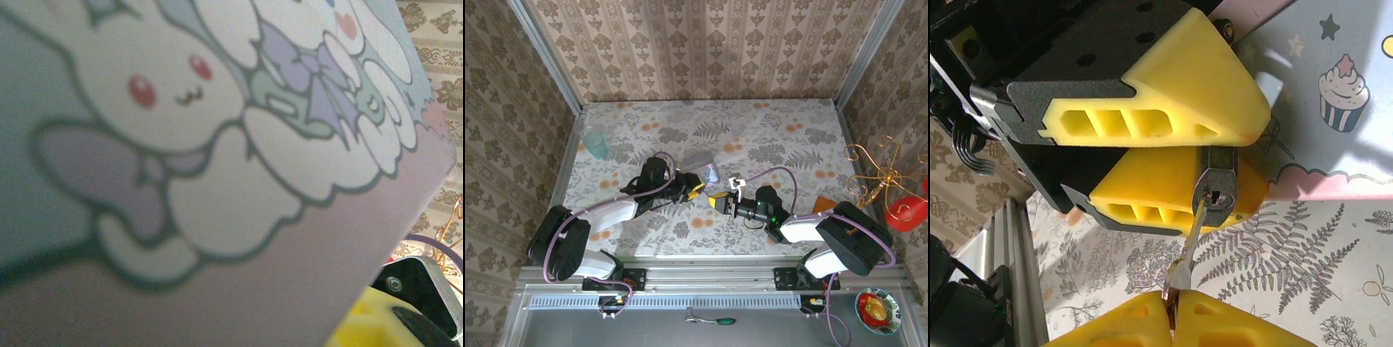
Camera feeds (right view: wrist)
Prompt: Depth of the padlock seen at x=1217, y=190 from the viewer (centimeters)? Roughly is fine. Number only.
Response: 11

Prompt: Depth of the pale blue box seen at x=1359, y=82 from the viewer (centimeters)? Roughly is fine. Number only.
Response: 8

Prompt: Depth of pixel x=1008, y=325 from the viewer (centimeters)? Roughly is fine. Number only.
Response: 39

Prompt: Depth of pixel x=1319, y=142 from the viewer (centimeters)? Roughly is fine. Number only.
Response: 10

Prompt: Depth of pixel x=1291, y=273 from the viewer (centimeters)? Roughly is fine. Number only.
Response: 23

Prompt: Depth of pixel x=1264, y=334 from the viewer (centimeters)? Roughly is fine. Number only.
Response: 7

